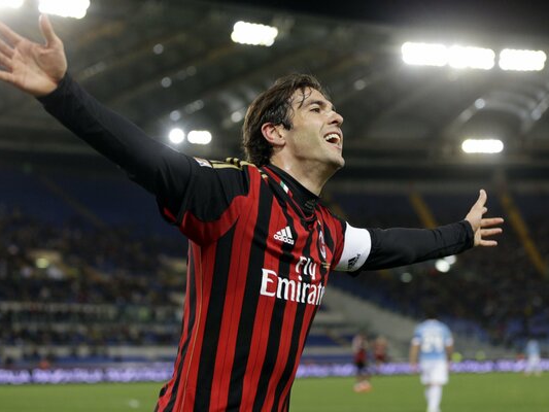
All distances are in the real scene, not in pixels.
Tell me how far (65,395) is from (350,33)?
12169 mm

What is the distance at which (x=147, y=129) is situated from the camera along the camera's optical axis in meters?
35.5

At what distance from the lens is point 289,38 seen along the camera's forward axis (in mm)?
23188

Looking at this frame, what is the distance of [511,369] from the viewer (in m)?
36.5

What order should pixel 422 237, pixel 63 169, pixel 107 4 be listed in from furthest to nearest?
pixel 63 169, pixel 107 4, pixel 422 237

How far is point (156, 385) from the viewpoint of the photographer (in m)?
26.3

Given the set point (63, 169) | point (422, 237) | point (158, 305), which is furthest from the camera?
point (63, 169)

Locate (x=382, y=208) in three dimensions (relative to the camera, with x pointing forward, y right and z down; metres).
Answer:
(46.32, 5.86, 0.14)

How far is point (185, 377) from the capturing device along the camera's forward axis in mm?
3212

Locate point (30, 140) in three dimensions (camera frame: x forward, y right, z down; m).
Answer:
(38.20, -10.92, -2.93)

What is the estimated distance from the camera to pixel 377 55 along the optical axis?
28.7 meters

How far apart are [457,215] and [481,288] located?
442 centimetres

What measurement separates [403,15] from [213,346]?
1394cm

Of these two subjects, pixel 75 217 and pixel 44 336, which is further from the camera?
pixel 75 217

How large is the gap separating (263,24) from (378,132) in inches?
766

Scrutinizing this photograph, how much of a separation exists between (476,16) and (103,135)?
14.6 m

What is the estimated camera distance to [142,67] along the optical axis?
98.9 ft

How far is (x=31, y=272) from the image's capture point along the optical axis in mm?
34357

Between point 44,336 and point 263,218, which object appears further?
point 44,336

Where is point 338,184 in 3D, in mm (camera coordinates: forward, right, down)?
(47350, 3538, -1170)

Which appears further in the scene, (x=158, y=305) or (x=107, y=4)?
(x=158, y=305)

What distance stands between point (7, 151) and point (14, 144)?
127 cm

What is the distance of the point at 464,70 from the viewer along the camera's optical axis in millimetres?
30981
